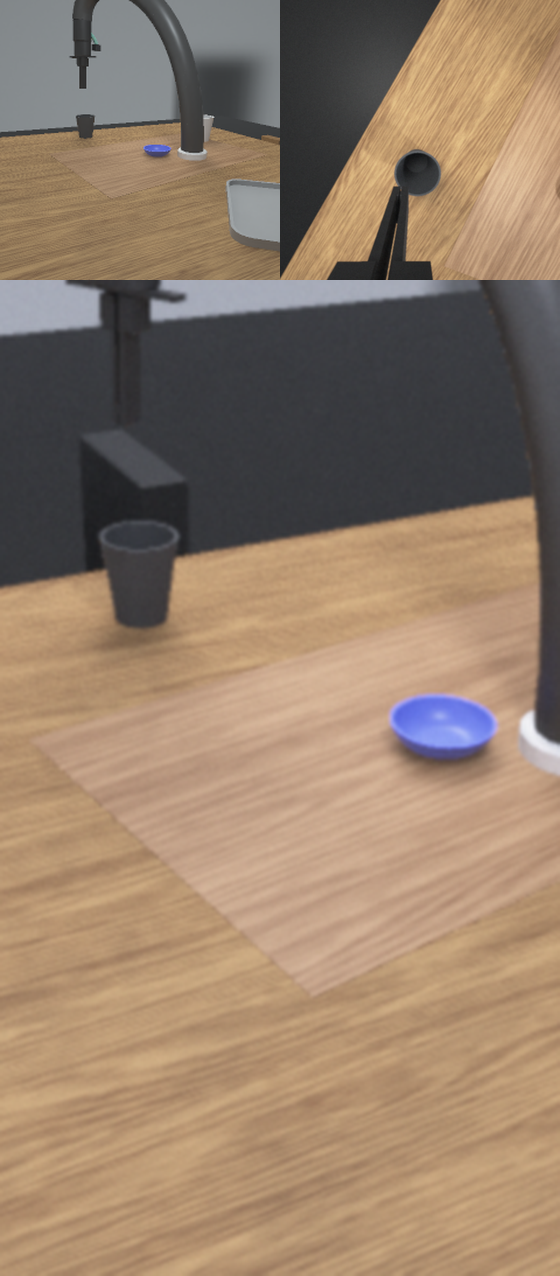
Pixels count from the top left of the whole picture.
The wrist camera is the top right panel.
Quick sanity check: the cup near [418, 172] more than 40 cm out from the camera? Return a boolean. -> false
Does the spot at [415, 185] or the spot at [332, 250] sit farther from the camera? -> The farther one is the spot at [332, 250].
I want to know how far the spot at [455, 249] is from the camera. -> It's roughly 35.4 cm from the lens.
